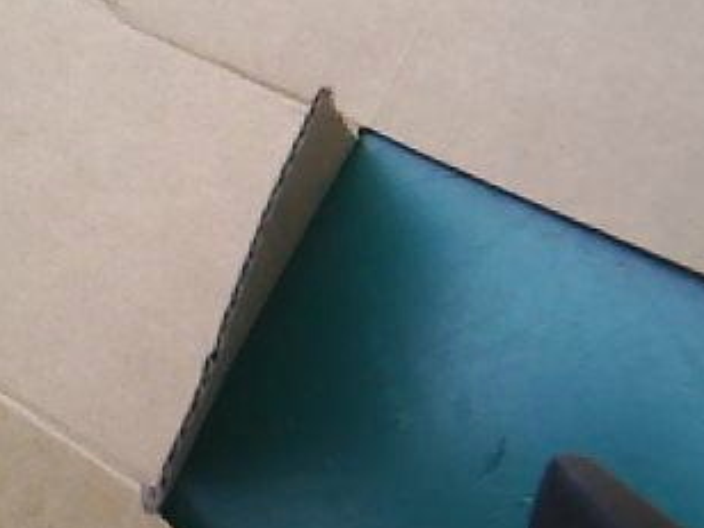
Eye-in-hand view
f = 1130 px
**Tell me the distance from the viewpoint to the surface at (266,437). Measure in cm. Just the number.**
26.7

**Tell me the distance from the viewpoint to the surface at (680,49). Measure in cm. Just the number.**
26.1

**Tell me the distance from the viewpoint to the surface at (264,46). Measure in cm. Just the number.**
28.4

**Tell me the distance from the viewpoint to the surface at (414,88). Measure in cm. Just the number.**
27.3

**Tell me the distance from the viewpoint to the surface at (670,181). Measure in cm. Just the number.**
25.6

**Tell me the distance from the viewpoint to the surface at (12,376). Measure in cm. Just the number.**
28.6

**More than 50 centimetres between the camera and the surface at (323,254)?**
no

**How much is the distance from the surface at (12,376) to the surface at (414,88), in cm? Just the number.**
12.6

